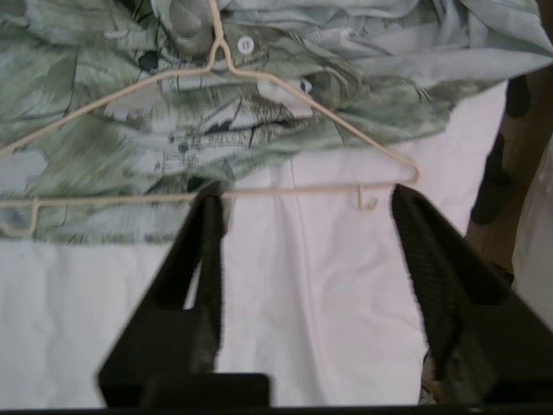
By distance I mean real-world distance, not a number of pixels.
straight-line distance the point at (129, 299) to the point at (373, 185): 24.8 centimetres.
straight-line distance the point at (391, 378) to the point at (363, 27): 38.1 centimetres.
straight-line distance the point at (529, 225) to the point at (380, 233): 62.6 centimetres.
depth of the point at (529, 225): 80.6 centimetres.
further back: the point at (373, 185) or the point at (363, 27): The point at (373, 185).
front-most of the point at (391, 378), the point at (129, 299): The point at (129, 299).
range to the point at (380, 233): 37.5 centimetres.
